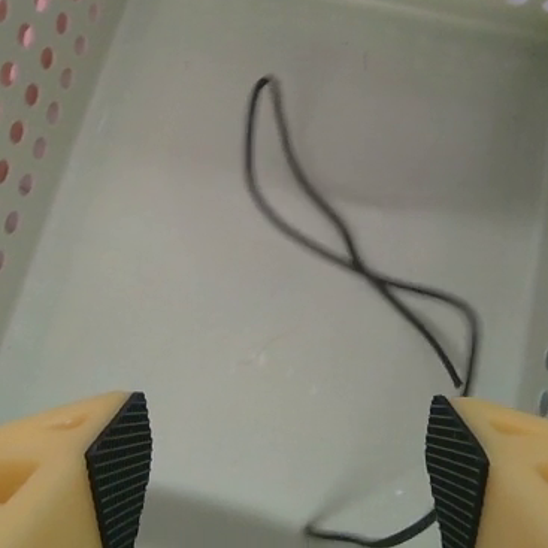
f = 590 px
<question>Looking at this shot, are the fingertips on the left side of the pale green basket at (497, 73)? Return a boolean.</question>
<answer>True</answer>
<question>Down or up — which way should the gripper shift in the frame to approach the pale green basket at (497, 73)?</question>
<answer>Up.</answer>
